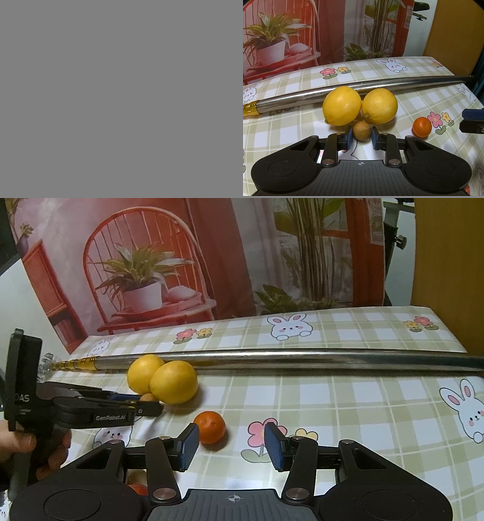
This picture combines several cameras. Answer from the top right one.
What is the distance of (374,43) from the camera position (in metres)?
0.523

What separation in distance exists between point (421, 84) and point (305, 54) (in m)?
0.455

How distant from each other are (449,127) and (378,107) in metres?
0.179

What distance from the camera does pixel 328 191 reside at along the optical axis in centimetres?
3.7

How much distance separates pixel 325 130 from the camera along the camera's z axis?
0.557 feet

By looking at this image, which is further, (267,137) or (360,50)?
(360,50)

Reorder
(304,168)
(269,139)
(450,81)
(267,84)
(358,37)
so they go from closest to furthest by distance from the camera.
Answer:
(304,168) → (269,139) → (267,84) → (450,81) → (358,37)

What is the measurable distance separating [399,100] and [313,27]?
41.9 cm

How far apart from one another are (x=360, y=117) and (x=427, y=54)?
54.6cm

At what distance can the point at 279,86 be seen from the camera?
23.1 centimetres

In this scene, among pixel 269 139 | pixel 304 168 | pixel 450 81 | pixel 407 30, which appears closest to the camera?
pixel 304 168

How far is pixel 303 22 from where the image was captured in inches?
12.31

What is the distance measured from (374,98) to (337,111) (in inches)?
2.19

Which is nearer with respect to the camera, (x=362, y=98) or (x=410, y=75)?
(x=362, y=98)

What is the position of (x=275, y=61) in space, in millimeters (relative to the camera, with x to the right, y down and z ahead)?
(-370, -175, 357)

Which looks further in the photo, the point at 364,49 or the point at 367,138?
the point at 364,49

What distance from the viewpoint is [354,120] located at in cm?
18.6

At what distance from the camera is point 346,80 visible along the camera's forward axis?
259mm

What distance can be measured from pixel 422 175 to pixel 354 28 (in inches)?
21.06

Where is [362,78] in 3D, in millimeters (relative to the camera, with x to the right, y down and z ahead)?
(3, -57, 271)

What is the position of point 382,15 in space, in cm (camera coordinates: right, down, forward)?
(10.0, -41.2, 41.3)

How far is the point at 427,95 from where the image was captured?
25.0 cm

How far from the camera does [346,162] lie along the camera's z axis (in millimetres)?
61
